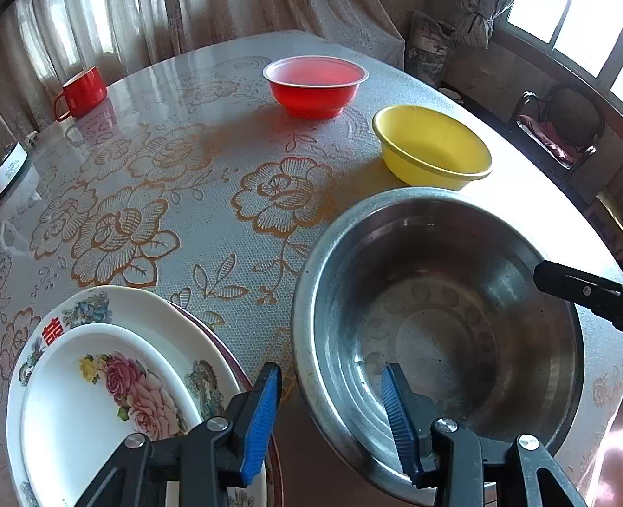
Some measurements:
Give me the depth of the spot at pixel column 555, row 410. about 9.6 cm
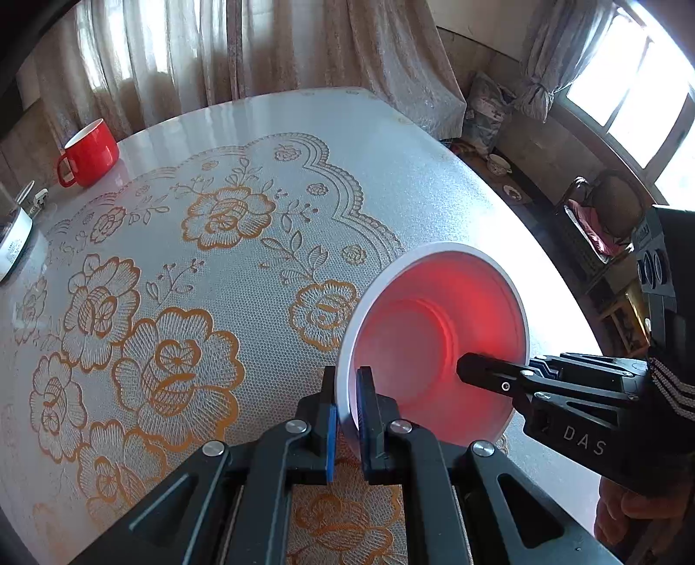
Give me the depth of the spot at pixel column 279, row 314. about 18.6 cm
